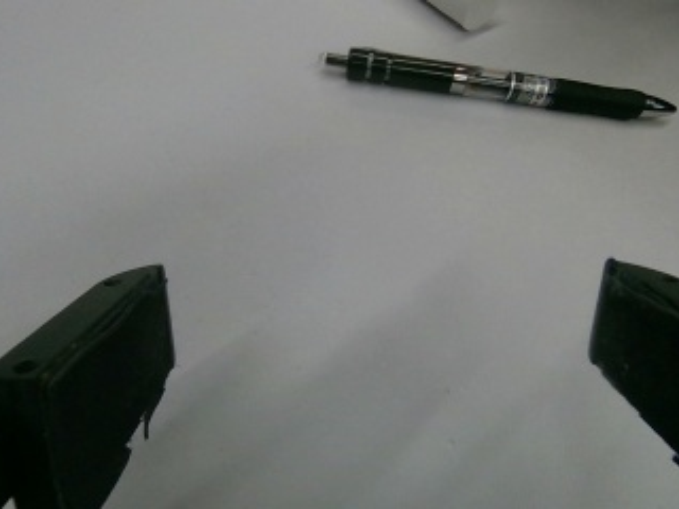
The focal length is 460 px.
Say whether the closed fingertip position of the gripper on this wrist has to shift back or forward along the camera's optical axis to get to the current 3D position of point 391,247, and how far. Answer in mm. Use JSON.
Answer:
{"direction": "forward", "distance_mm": 35}

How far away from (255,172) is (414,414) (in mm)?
93

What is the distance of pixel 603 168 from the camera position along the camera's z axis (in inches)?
7.07

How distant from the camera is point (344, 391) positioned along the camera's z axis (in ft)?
0.40

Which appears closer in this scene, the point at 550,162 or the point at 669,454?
the point at 669,454

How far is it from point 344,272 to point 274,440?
0.05 meters

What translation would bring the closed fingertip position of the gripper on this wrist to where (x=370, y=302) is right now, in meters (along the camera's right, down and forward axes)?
(0.001, 0.007, 0.023)

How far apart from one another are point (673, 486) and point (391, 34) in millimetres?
196

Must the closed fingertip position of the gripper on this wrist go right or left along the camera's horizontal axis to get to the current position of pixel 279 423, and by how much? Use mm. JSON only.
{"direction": "left", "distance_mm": 23}

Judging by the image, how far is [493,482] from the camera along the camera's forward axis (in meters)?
0.11

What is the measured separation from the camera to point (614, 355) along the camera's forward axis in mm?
82

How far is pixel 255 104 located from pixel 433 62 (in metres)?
0.07

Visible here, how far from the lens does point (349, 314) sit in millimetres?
134

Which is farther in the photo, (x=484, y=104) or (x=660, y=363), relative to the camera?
(x=484, y=104)

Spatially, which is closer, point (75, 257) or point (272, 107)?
point (75, 257)

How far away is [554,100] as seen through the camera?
19.1 centimetres

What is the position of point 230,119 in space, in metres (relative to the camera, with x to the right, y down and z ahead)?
(-0.041, -0.050, 0.171)

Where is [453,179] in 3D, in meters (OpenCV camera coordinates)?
(0.041, -0.027, 0.167)

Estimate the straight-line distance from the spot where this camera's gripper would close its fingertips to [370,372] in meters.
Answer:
0.03

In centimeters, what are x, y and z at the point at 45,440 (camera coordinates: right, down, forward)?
(-3.5, 2.2, 5.4)

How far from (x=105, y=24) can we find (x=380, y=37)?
0.12m

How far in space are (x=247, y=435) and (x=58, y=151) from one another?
115 millimetres

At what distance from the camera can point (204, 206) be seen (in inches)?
5.84

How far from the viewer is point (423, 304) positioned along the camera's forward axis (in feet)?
0.45

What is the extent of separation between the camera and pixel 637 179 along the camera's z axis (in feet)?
0.59

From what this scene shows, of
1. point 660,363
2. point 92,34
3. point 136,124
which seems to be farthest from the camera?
point 92,34

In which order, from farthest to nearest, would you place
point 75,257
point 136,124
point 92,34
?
point 92,34
point 136,124
point 75,257
